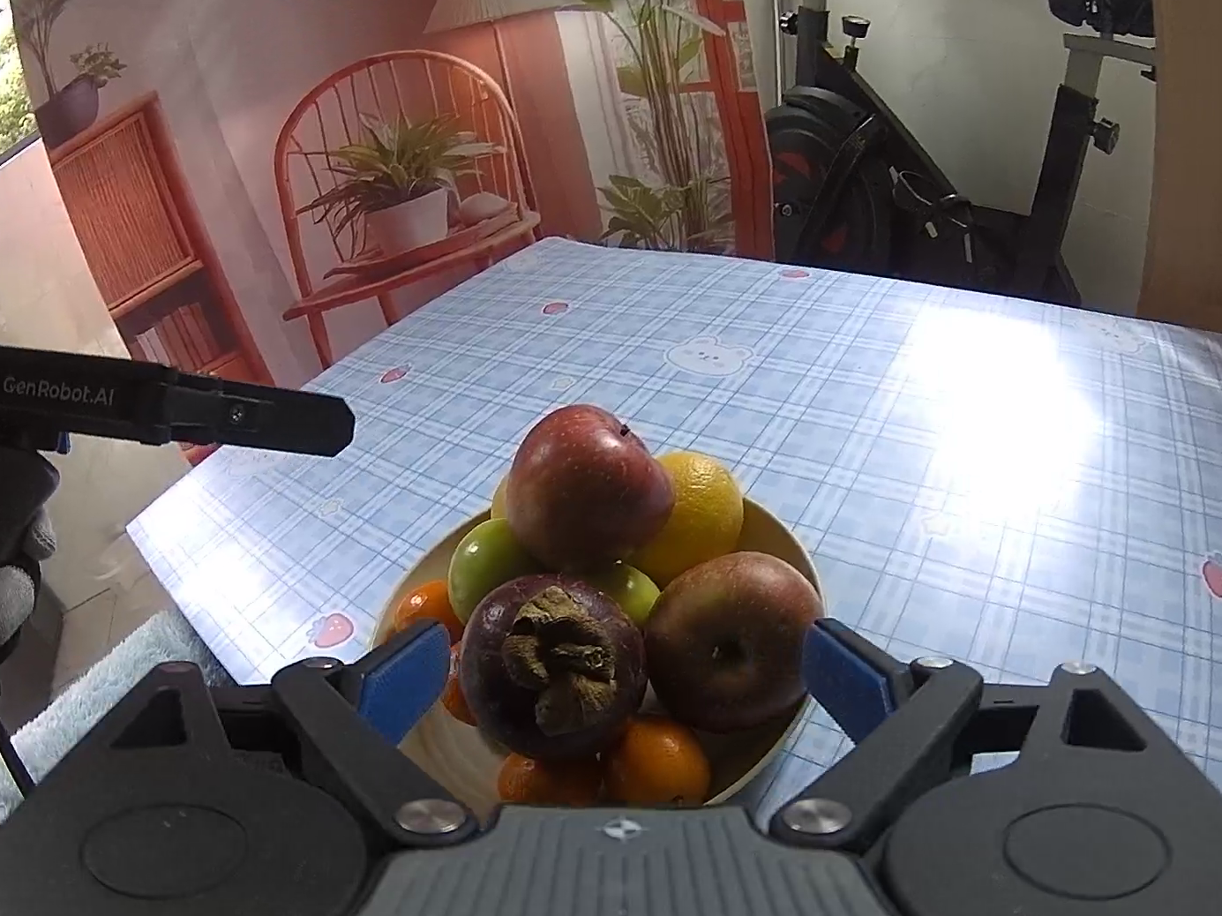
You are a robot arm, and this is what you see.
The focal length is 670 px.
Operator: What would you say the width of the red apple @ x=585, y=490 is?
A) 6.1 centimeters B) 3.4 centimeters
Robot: A) 6.1 centimeters
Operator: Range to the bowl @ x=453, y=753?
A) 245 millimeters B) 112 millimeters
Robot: A) 245 millimeters
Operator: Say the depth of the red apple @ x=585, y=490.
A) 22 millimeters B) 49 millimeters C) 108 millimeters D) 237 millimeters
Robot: D) 237 millimeters
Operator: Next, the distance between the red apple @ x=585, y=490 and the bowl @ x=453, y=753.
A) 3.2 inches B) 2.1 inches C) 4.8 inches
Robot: C) 4.8 inches
